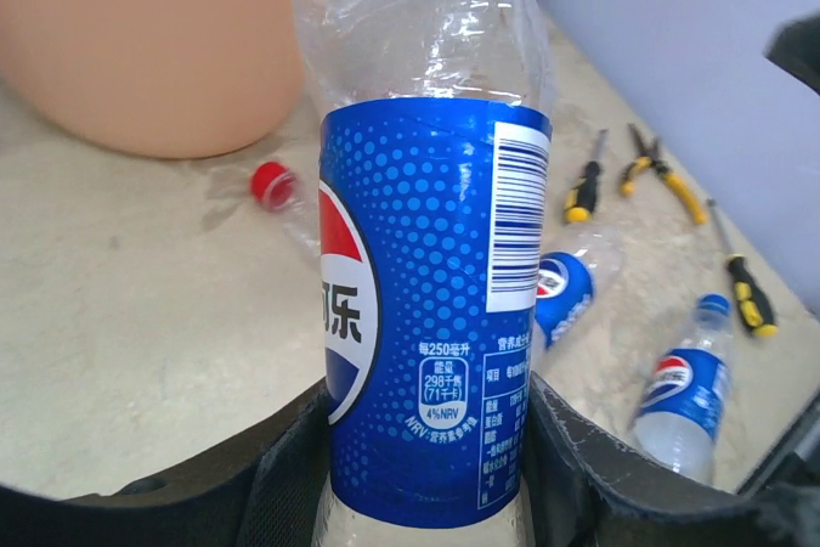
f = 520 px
If the arm picks up objects in order from the right of the image to the left, which does it grab first, the red cap @ (x=275, y=179) or the yellow-and-black screwdriver @ (x=757, y=319)?
The yellow-and-black screwdriver.
From which side of the photo should a sideways-moving cover start so that the bottle @ (x=676, y=426) stays visible longer than the red cap @ (x=275, y=179), right or left?
Left.
A person stands in front of the camera, facing it. Which of their hands, left or right, is nearer to the bottle @ (x=676, y=426)?
Left.
Because of the yellow-and-black screwdriver @ (x=757, y=319), which side of the frame is the safe lane, left or right?
Left.
